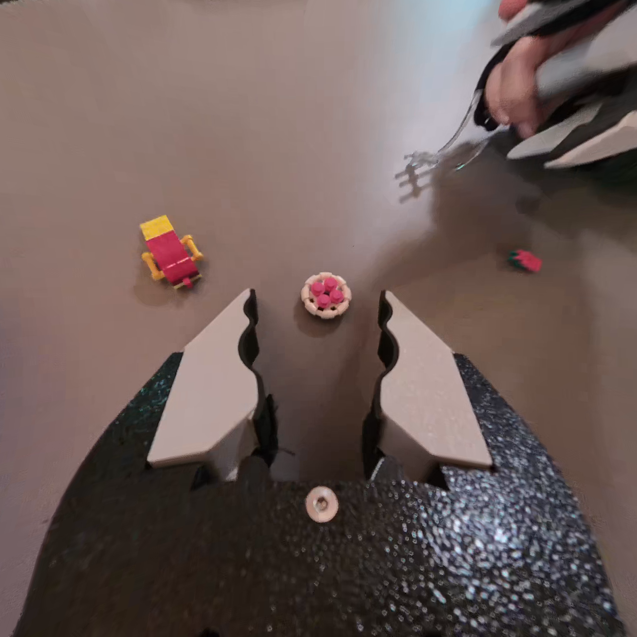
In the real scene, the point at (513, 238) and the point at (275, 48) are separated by 10.2 inches, point to point.
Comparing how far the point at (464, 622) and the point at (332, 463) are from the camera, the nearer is the point at (464, 622).
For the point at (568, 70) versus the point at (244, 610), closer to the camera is the point at (244, 610).
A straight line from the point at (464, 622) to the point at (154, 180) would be 9.2 inches long.
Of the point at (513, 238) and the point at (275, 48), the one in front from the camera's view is the point at (513, 238).
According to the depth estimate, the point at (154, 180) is 7.0 inches from the camera.
